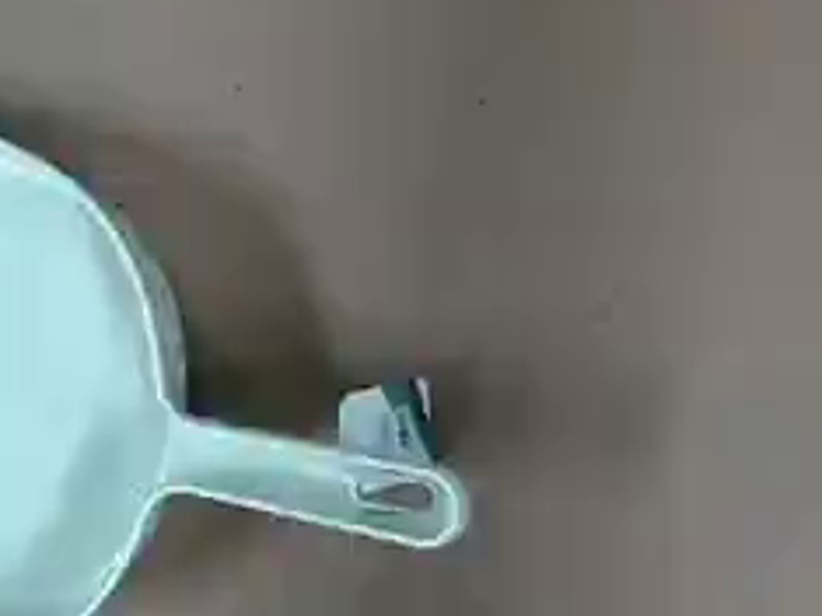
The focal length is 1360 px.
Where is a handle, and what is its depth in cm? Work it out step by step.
Pixel: (306, 481)
Opposite edges: (166, 453), (467, 517)
Apparent size = √((467 − 166)² + (517 − 453)²) = 308 px
True size ≈ 12.0 cm
Distance from the camera = focal length × true size / apparent size = 1360 × 12.0 / 308 = 53.0 cm
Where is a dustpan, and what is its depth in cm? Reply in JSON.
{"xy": [12, 428], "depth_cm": 58.6}
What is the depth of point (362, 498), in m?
0.518
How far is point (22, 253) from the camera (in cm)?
57.4
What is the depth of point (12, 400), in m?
0.584
